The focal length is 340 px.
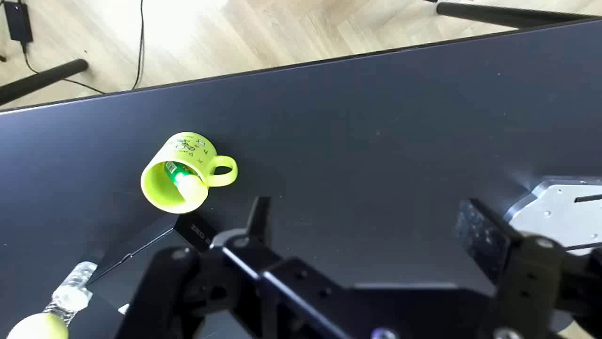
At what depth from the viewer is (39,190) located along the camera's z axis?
0.565 meters

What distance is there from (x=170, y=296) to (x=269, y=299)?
0.025 meters

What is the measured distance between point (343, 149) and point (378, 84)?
0.370ft

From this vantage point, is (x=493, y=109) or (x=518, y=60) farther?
(x=493, y=109)

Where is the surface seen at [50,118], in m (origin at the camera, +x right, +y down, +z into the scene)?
(-0.375, -0.077, 0.512)

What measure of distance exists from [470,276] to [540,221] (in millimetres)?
171

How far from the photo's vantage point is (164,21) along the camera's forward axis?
1161mm

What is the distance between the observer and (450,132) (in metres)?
0.551

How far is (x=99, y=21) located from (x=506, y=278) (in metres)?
1.395

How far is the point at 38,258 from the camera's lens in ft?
2.068

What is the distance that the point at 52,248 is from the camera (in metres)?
0.620

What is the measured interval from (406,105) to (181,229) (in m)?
0.395

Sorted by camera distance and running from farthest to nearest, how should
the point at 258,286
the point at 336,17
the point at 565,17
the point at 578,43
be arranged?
the point at 336,17 > the point at 565,17 > the point at 578,43 > the point at 258,286

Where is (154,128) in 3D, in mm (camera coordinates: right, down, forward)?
(-226, -65, 524)

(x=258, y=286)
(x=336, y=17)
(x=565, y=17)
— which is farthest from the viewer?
(x=336, y=17)

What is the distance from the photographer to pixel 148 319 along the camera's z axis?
3.21 inches

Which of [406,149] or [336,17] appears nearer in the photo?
[406,149]

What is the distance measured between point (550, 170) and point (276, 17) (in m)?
0.934

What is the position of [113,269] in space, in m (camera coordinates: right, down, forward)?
(-0.302, 0.156, 0.549)

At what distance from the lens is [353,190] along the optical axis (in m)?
0.595

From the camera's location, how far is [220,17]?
45.78 inches

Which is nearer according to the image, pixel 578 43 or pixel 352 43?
pixel 578 43

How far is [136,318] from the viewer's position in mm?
82
